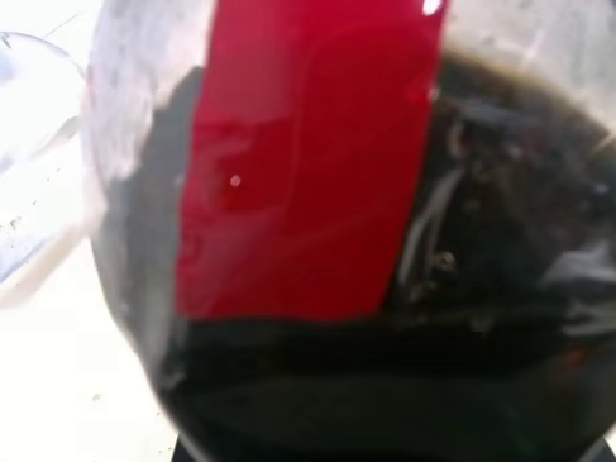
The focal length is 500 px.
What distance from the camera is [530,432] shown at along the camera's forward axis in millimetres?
65

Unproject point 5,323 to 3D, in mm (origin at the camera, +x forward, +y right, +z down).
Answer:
(196, -118, 36)

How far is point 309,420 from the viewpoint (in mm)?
66

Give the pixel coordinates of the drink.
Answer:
(447, 344)

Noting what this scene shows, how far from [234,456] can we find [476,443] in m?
0.027

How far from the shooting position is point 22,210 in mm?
244

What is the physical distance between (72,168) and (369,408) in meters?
0.243

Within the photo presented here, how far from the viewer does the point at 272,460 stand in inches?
2.20

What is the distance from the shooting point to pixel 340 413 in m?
0.068

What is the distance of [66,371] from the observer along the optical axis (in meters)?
0.177

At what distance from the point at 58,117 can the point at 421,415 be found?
0.303m

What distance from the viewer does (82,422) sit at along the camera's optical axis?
0.162 meters

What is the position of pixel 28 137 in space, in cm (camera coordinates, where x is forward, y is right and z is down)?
(29.0, -16.1, -5.4)

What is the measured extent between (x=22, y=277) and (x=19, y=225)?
35mm

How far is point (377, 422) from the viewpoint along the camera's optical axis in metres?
0.063
